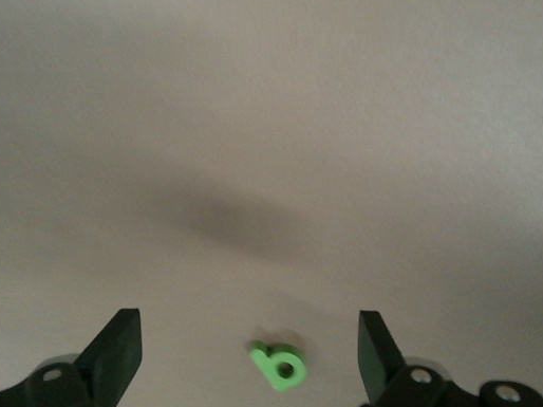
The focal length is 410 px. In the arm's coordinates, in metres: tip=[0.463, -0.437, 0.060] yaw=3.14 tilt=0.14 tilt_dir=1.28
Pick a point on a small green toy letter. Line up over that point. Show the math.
Small green toy letter: at (279, 363)
Where the gripper would land: (261, 266)
Offset right in the picture ≈ 0.009 m
Offset up in the picture ≈ -0.059 m
Picture right, in the arm's axes = (cos(yaw), sin(yaw)) = (cos(3.14), sin(3.14)) = (-1.000, 0.002)
Picture up, in the arm's axes = (-sin(yaw), cos(yaw)) = (-0.002, -1.000)
Move = offset right × picture right + offset up × picture up = 0.009 × (-1.000, 0.002) + (-0.059) × (-0.002, -1.000) = (-0.009, 0.059) m
Target = tip + move = (0.463, -0.437) + (-0.009, 0.059) = (0.454, -0.378) m
Distance to move = √((-0.009)² + 0.059²) = 0.060 m
Already lined up (within 0.02 m)? 0.060 ≥ 0.02, so no
